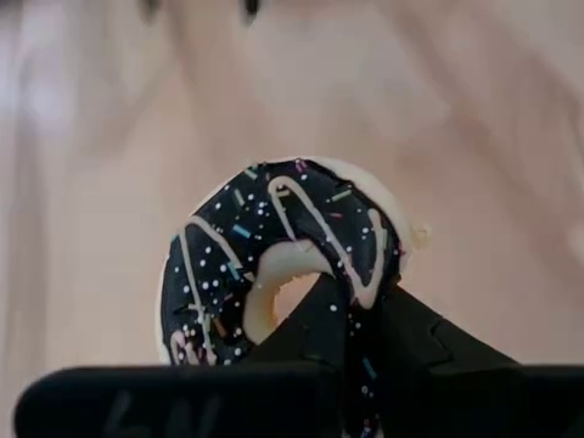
What is the distance between the camera and the chocolate-iced donut located at (230, 243) in centimeters? Answer: It's about 11.1 centimeters away.
Estimate depth: the spot at pixel (327, 353). [centimeters] Answer: About 6.2 centimeters from the camera.
I'm trying to figure out if the spot at pixel (83, 192) or the spot at pixel (139, 319) is closer to the camera. Which? Answer: The spot at pixel (139, 319) is the nearer one.
I'd like the distance from the camera to the spot at pixel (254, 329). [centimeters] Answer: It's 11.1 centimeters away.
